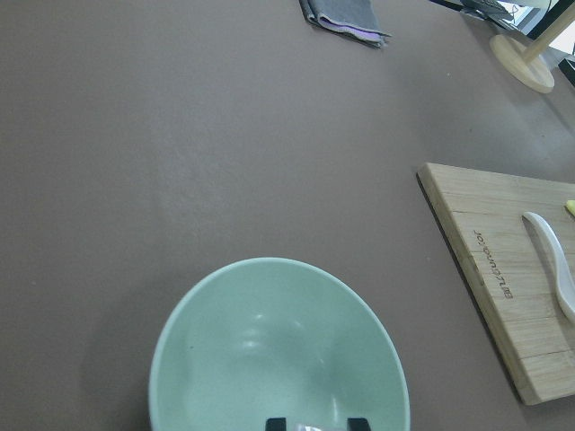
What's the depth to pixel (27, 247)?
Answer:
24.0 cm
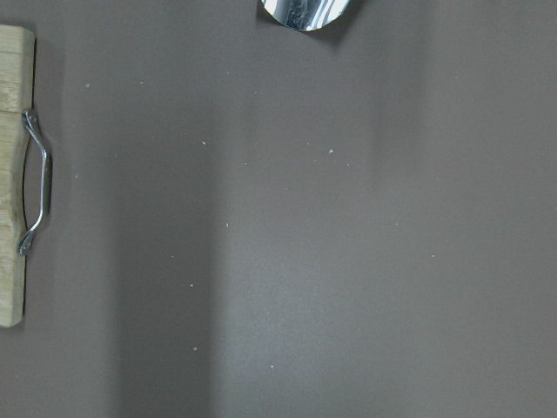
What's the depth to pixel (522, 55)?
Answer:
31.3 cm
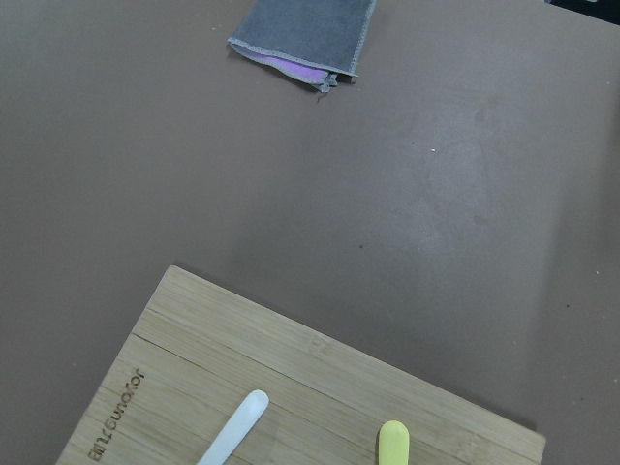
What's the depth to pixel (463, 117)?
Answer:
44.8 cm
